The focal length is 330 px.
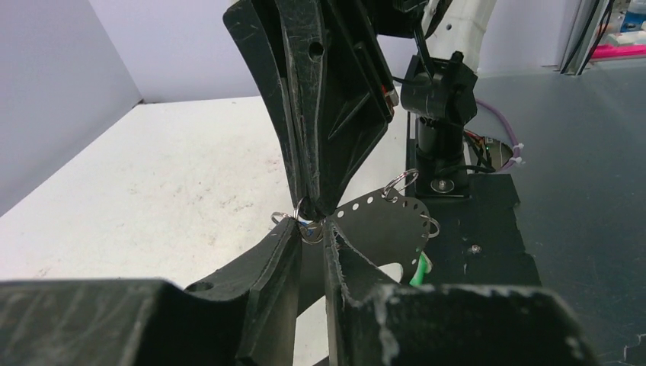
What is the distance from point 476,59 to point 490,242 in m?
0.218

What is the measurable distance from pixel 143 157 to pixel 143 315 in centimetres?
71.6

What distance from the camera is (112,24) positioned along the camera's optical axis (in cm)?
79.7

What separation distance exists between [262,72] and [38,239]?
1.825 ft

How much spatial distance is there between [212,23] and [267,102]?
689 mm

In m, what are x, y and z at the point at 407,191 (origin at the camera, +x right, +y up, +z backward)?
(0.120, -0.005, -0.459)

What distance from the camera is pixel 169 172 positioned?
1.968 feet

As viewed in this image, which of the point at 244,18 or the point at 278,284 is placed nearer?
the point at 278,284

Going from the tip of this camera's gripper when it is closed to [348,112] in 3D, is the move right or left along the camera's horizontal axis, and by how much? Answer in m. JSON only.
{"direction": "right", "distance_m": 0.020}

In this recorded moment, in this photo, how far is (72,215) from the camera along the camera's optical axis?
551 mm

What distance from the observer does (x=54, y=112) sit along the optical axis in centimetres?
69.9

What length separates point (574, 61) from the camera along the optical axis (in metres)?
0.615

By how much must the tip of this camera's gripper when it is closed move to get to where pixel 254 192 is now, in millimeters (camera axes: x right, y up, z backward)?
(-98, 8, -365)

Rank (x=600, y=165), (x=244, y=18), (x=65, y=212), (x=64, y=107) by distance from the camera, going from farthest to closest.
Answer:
1. (x=64, y=107)
2. (x=65, y=212)
3. (x=600, y=165)
4. (x=244, y=18)

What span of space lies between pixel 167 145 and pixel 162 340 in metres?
0.718

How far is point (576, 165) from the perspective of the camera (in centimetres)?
44.0

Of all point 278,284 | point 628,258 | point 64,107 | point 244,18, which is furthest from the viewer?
point 64,107

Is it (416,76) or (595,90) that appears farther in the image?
(595,90)

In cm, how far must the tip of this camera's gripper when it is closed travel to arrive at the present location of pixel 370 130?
7.7

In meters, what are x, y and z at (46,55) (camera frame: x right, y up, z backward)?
(-0.573, 0.274, -0.679)

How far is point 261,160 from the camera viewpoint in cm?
57.7

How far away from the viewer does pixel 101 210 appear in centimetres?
54.7

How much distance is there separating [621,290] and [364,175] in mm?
313

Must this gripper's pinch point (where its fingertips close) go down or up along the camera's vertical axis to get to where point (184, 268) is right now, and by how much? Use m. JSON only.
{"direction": "down", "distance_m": 0.087}

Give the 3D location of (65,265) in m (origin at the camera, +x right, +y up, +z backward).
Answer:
(-0.364, -0.112, -0.464)

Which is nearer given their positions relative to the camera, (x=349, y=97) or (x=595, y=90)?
(x=349, y=97)

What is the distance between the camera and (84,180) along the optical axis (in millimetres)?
629
